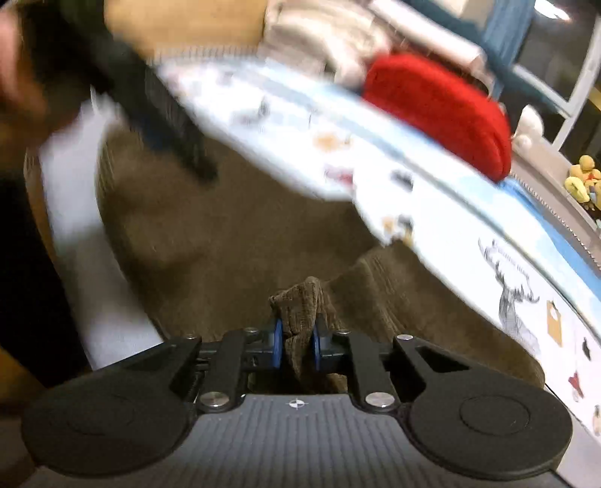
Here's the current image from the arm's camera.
Between the surface at (441, 54) and the surface at (88, 210), the one more in the foreground is the surface at (88, 210).
The camera depth at the surface at (141, 370) is 0.068 meters.
Along the camera's viewing axis, the surface at (469, 195) is 0.603 meters out.
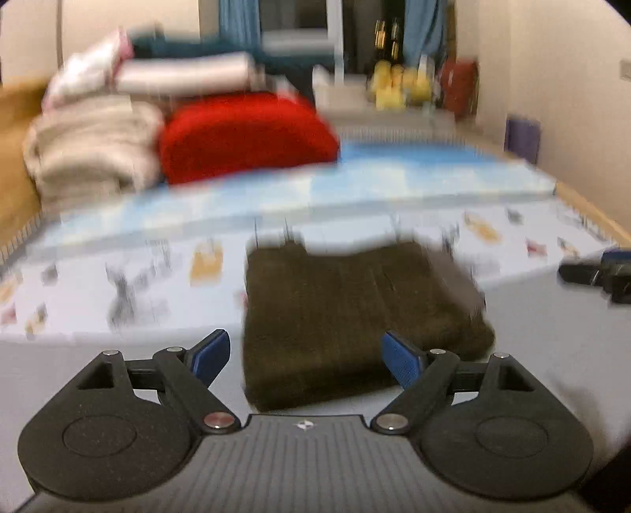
Between the surface at (176, 240) and the surface at (221, 206), the one more in the foreground is the surface at (176, 240).
The camera depth at the surface at (285, 476) is 0.044 meters.
Along the camera's viewing axis, the surface at (129, 303) is 0.441 meters out.
